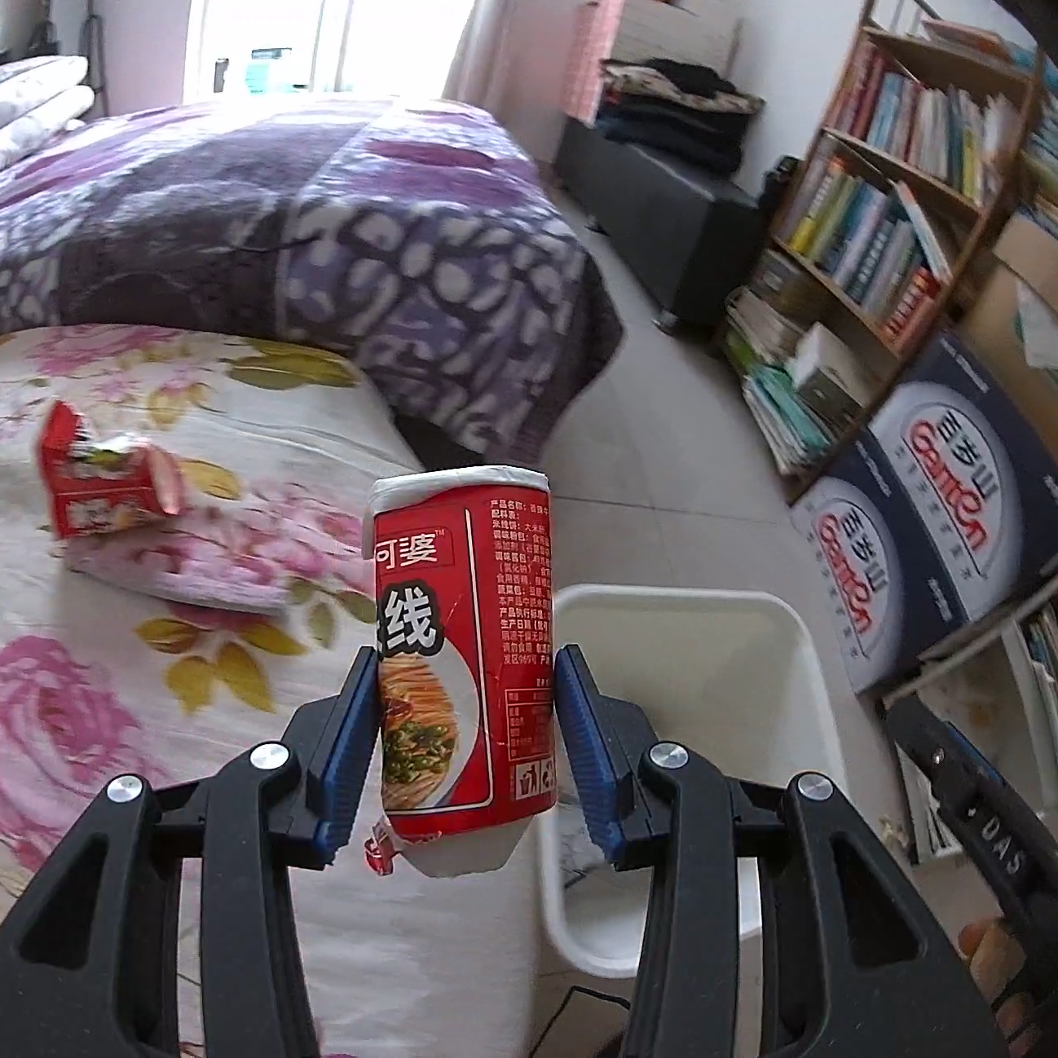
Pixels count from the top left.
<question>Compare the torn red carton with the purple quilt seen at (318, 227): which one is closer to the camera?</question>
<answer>The torn red carton is closest.</answer>
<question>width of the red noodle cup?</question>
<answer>roughly 39 millimetres</answer>
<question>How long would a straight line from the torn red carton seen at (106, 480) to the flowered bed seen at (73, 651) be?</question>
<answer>I get 95 millimetres.</answer>
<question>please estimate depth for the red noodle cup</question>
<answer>Somewhere near 110 millimetres.</answer>
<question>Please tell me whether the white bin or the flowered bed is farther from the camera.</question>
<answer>The white bin, it's more distant.</answer>
